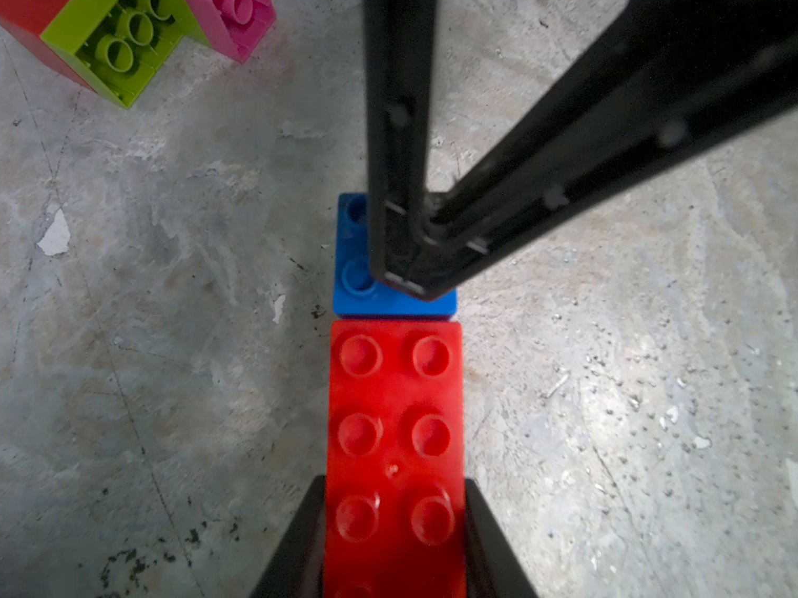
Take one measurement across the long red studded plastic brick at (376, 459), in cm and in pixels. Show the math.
Physical size ~ 3.0 cm
Endpoints: (328, 459), (463, 459)
Apparent size = 463 - 328 = 135 px
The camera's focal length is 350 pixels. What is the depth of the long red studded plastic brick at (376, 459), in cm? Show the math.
Depth = focal length * physical size / apparent size = 350 * 3.0 / 135 = 7.8 cm
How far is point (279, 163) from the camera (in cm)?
16.5
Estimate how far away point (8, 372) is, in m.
0.151
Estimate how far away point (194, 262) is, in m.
0.157
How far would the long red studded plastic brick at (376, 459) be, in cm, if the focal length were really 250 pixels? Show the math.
Depth = focal length * physical size / apparent size = 250 * 3.0 / 135 = 5.6 cm
